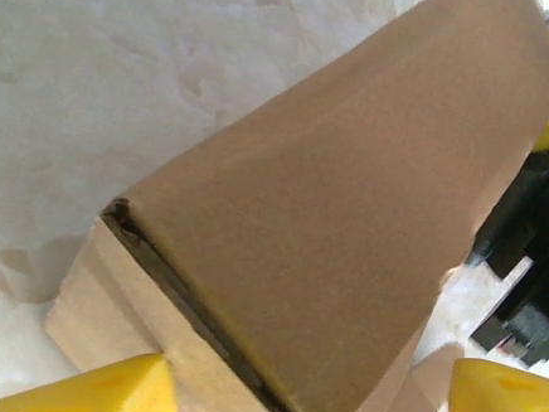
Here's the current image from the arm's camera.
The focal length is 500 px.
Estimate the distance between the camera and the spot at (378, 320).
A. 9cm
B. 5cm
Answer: A. 9cm
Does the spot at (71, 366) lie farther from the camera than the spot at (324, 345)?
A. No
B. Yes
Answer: B. Yes
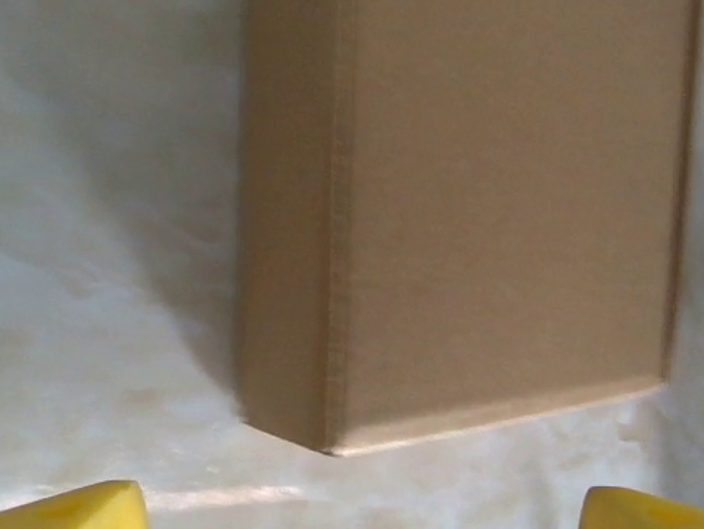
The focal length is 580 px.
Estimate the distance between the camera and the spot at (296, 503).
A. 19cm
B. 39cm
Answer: A. 19cm
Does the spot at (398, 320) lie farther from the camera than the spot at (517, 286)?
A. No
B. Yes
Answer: A. No
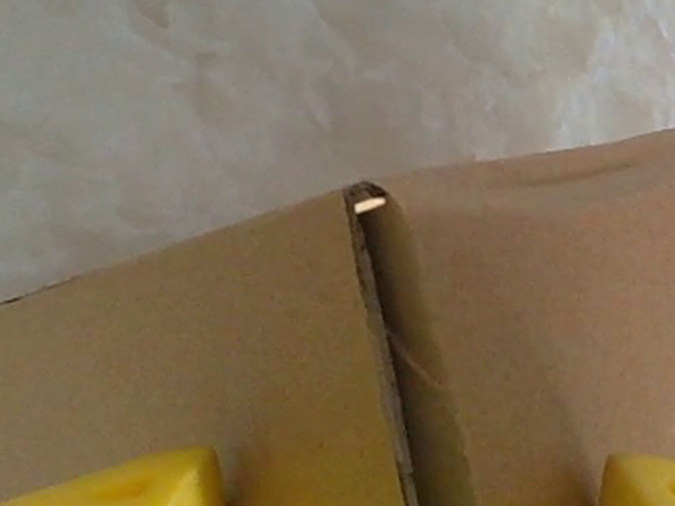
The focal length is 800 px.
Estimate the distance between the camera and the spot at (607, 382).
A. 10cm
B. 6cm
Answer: A. 10cm
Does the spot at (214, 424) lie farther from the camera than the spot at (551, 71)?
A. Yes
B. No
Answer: B. No
